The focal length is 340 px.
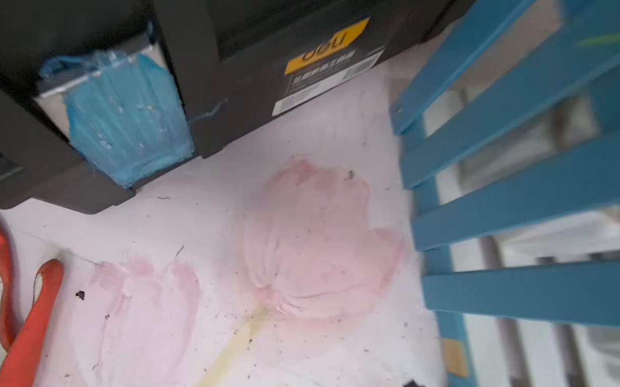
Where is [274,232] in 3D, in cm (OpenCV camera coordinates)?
(-2.6, 2.5, 23.8)

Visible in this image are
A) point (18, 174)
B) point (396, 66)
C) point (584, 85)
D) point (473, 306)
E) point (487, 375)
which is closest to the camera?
point (18, 174)

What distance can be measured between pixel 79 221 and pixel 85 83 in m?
0.151

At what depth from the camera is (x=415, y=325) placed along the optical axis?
23.9 cm

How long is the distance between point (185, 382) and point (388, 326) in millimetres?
137

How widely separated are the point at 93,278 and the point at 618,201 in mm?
258

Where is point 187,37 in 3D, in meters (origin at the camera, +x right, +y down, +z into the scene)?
(-0.043, -0.051, 0.117)

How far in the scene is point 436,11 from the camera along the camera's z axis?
9.46 inches

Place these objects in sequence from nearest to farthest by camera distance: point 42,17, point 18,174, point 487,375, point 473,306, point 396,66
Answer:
point 42,17 → point 18,174 → point 473,306 → point 487,375 → point 396,66

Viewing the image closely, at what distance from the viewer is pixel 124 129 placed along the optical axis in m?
0.131

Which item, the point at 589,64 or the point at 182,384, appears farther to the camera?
the point at 182,384

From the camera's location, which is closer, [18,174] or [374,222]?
[18,174]

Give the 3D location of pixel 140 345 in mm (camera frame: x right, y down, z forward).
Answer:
(-111, 94, 204)

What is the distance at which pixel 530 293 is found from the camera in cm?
16.2

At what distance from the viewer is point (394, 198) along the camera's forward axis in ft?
0.845

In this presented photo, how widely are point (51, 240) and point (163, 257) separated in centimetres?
8.1

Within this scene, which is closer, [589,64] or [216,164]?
[589,64]

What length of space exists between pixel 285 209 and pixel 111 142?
0.433 ft

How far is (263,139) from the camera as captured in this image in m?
0.253

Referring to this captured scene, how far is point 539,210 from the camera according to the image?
6.08 inches

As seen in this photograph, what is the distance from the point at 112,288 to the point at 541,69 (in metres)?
0.247

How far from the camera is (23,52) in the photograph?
9.0 centimetres

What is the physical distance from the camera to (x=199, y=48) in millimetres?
125
